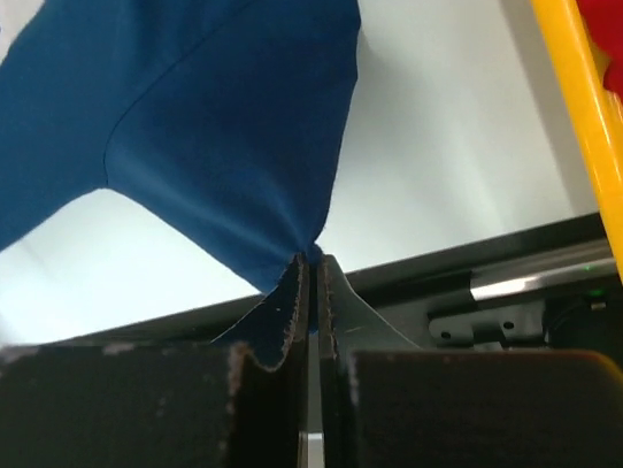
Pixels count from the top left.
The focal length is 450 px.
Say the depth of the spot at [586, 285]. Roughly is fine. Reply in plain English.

Depth: 261 millimeters.

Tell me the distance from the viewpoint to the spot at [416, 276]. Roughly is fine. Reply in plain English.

It's about 300 millimeters away.

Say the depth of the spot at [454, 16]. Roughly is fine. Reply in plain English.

Roughly 215 millimeters from the viewpoint.

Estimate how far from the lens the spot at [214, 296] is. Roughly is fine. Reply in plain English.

About 372 millimeters from the camera.

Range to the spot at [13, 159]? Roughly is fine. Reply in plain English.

Roughly 369 millimeters from the viewpoint.

